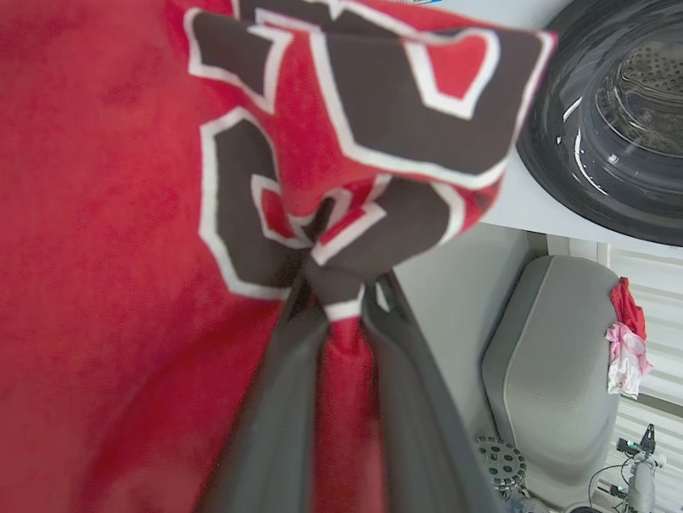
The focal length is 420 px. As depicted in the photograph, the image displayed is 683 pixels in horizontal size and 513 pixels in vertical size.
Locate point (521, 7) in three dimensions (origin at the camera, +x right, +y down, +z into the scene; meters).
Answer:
(0.227, -0.314, 0.500)

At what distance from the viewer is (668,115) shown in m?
0.535

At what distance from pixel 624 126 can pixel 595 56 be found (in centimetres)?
12.2

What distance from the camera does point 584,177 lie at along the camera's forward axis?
609 millimetres

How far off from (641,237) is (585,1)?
382mm

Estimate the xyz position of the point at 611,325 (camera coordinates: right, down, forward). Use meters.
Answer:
(0.874, 0.223, 1.346)

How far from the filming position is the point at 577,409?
1262 mm

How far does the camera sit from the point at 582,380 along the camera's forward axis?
1283mm

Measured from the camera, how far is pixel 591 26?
0.477 meters

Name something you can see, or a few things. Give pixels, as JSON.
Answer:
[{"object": "garment", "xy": [11, 211]}]

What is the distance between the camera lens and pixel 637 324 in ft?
4.588

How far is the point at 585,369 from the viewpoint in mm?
1295

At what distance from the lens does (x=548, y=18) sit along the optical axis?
0.501 metres
